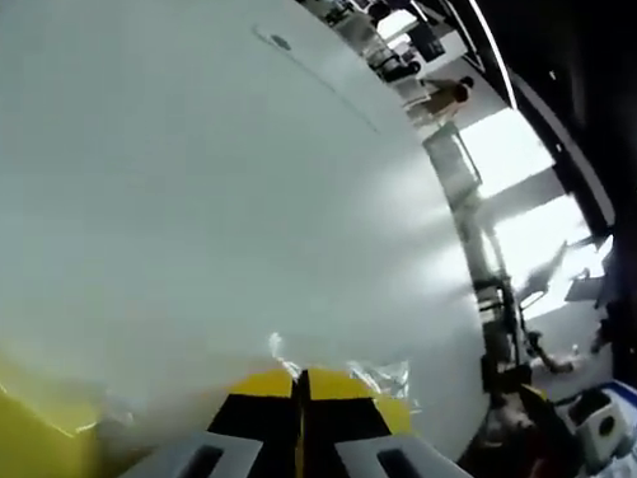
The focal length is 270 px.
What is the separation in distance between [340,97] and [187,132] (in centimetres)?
31.1

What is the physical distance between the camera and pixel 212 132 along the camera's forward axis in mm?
159

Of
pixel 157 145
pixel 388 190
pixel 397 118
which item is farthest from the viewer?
pixel 397 118

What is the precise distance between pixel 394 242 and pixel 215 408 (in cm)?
26.5

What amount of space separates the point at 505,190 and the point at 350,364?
4.748 m

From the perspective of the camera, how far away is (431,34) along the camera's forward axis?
93.25 inches

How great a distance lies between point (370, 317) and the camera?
218 millimetres

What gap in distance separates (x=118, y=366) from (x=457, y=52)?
658.2cm

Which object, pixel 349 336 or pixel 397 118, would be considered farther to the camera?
pixel 397 118

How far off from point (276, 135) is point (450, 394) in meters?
0.397

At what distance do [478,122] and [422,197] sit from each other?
5.084m

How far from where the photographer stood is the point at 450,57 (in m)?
4.329

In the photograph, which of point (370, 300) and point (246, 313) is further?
point (370, 300)

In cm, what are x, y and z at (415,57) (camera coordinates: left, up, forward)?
(-131.4, 237.3, 278.5)

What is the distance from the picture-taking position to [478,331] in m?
0.574

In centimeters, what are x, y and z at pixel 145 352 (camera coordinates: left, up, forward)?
(7.0, -4.7, 8.6)

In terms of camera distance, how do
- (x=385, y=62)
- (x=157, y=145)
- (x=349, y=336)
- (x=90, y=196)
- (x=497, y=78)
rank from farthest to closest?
(x=497, y=78) > (x=385, y=62) > (x=349, y=336) > (x=157, y=145) > (x=90, y=196)

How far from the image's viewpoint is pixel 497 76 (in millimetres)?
3616

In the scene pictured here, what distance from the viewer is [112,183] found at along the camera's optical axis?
3.84 inches

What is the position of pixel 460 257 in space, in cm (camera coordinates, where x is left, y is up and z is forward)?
(-38.2, -4.8, 64.8)

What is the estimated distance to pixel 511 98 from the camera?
3.489 metres

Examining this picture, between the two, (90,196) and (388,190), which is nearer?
(90,196)

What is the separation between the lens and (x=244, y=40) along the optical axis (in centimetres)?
24.1
